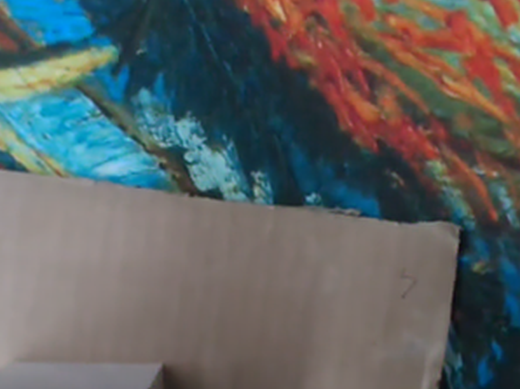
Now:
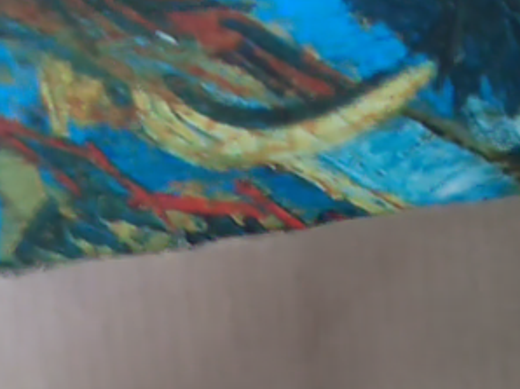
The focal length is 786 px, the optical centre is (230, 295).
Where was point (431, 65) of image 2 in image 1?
[114, 50]
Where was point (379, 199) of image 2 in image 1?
[40, 160]
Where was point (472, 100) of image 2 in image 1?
[143, 92]
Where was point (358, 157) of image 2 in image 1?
[28, 116]
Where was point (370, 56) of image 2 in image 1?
[58, 26]
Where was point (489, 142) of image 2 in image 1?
[151, 135]
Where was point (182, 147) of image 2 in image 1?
out of view
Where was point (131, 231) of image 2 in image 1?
out of view
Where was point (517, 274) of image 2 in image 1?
[150, 265]
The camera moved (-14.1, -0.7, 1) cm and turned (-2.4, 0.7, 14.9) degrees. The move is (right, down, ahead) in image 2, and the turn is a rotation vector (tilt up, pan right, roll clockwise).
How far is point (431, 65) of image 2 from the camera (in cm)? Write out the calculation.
Match in image 1: (114, 50)
Lens distortion: small
With the camera's turn undone = (114, 50) rotated by (2.4, -0.7, -14.9) degrees = (38, 53)
Shift in x = 38 - 431 = -393 px
Pixels from centre = 38 - 230 = -192 px
Depth = (focal length · move right - pixels from centre · move ahead) / shift = (786 · (-14.1) - (-192) · 1) / (-393) = (-11082.6 - (-192)) / (-393) = -10890.6 / (-393) = 27.7 cm
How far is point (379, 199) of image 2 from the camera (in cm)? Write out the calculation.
Match in image 1: (40, 160)
Lens distortion: small
With the camera's turn undone = (40, 160) rotated by (2.4, -0.7, -14.9) degrees = (-4, 181)
Shift in x = -4 - 379 = -383 px
Pixels from centre = -4 - 230 = -234 px
Depth = (focal length · move right - pixels from centre · move ahead) / shift = (786 · (-14.1) - (-234) · 1) / (-383) = (-11082.6 - (-234)) / (-383) = -10848.6 / (-383) = 28.3 cm
